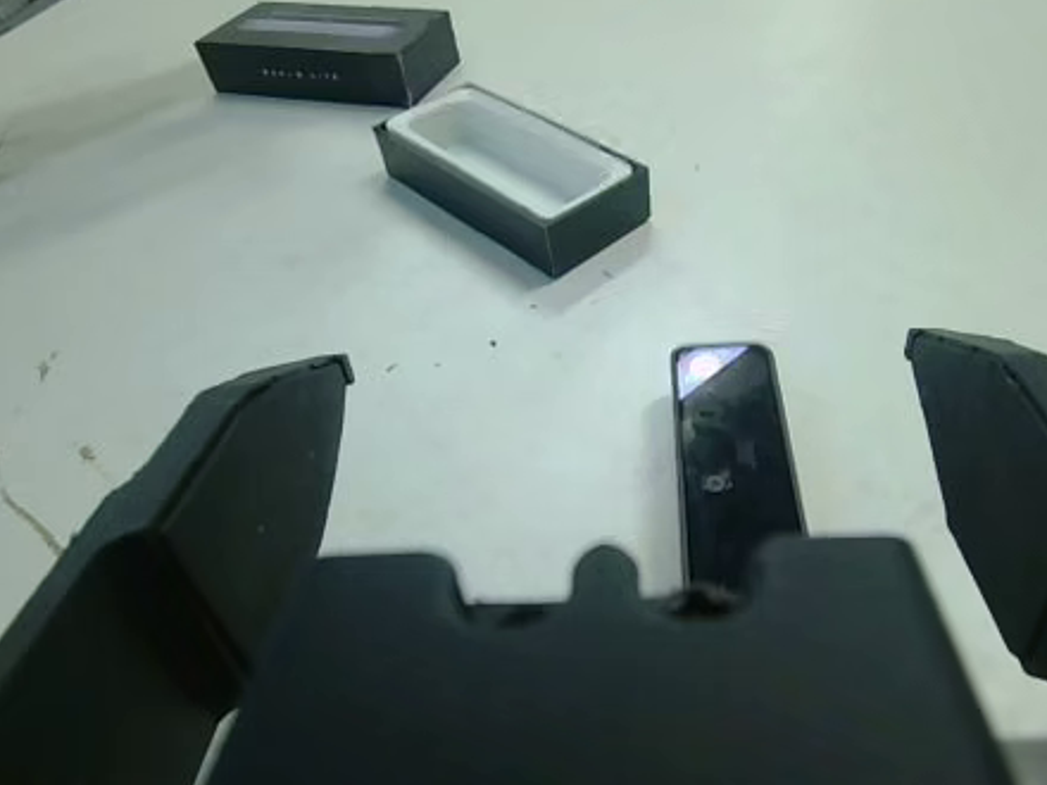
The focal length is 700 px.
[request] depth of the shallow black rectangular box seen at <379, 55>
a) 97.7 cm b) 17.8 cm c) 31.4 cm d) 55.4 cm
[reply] c
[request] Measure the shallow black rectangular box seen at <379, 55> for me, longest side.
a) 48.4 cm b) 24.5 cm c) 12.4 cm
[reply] c
